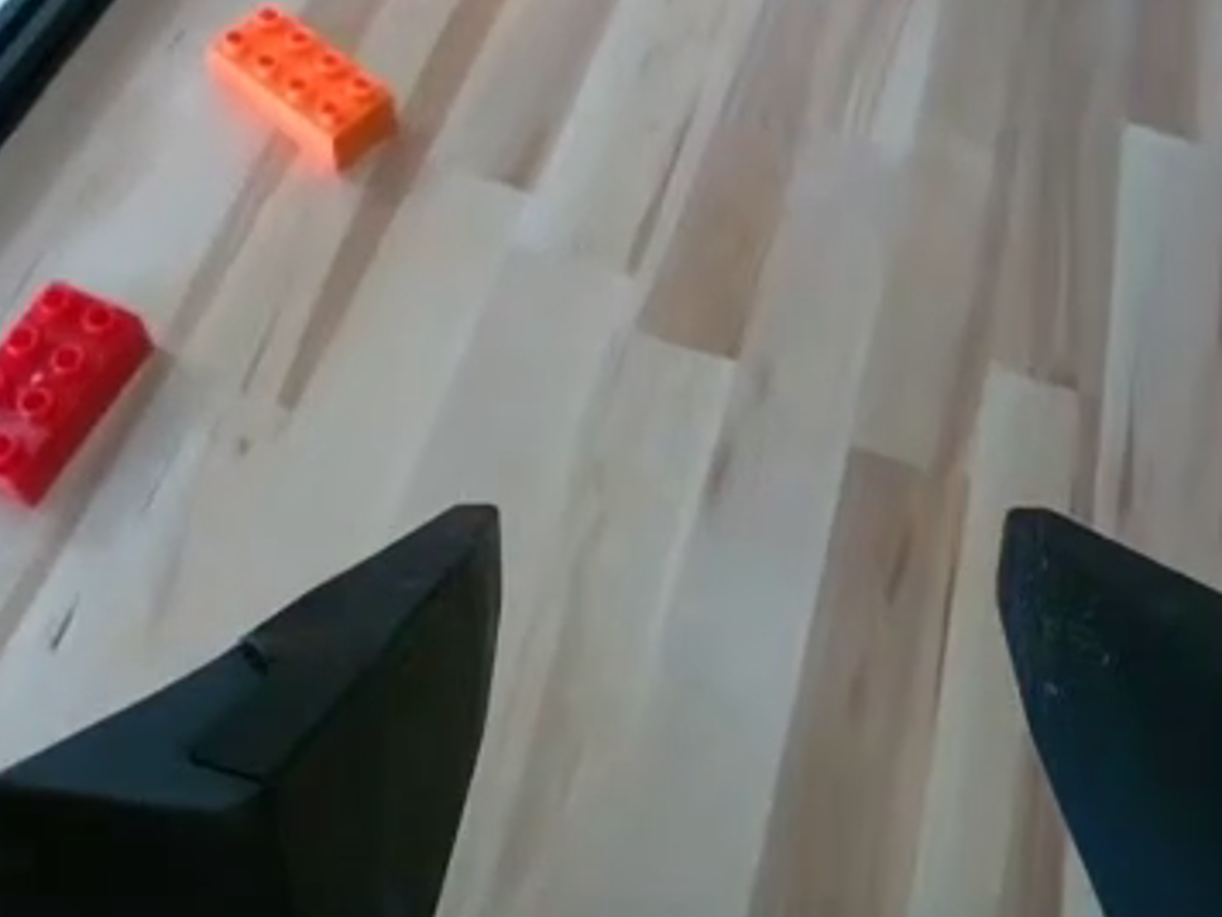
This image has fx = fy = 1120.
Suppose the frame gets spun around a half turn. Would the orange block at (307, 87) then be to the left or right of the red block at (12, 431)?
=> left
A scan reads the image's pixels row by row starting from the top. Which does it reach first, the red block at (12, 431) or the orange block at (307, 87)?
=> the orange block
If the camera pans steadily, which direction, right or left, makes the orange block at (307, 87) drop out of view soonest?
=> right
